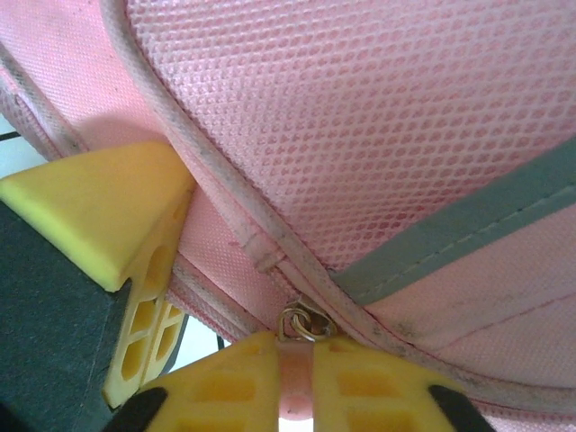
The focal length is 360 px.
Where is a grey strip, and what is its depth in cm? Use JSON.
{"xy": [415, 258], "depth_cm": 7.5}
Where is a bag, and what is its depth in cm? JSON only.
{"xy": [376, 148], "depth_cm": 7.0}
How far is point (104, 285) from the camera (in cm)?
6.8
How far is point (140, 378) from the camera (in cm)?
8.8
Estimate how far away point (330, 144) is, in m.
0.072
